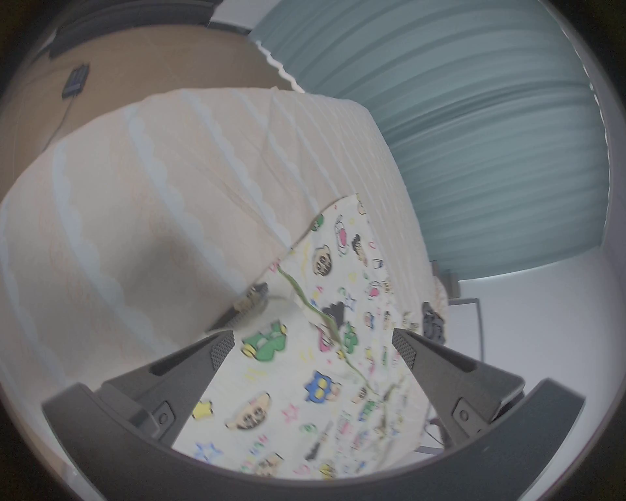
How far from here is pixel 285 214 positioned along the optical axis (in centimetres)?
19.3

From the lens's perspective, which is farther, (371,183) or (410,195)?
(410,195)

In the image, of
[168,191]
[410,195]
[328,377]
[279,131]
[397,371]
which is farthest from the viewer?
[410,195]

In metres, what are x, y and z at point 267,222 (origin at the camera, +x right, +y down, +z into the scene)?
(-0.047, -0.029, 0.173)

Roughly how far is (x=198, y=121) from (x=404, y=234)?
719 millimetres

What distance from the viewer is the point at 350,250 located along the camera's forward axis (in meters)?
0.276

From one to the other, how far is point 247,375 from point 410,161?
1.548 m

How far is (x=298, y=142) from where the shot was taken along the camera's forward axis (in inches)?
9.33

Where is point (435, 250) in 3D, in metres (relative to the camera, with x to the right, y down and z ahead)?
(1.308, 0.007, 1.542)

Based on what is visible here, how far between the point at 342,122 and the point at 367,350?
0.571 metres

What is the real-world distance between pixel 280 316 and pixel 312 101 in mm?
450

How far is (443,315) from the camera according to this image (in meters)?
1.129

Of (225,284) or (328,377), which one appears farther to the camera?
(328,377)

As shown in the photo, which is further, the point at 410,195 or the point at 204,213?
the point at 410,195

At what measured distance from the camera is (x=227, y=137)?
5.96 inches

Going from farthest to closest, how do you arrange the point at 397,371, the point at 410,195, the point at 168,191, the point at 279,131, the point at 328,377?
1. the point at 410,195
2. the point at 397,371
3. the point at 279,131
4. the point at 328,377
5. the point at 168,191

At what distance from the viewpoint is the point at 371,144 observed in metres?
0.585

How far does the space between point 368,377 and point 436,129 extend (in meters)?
1.505

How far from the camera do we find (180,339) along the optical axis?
9.4cm

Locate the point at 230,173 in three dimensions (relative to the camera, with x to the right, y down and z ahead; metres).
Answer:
(-0.081, -0.076, 0.150)

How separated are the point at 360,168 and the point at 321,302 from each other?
368mm

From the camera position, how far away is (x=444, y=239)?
1.410 metres

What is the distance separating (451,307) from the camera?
1420 millimetres
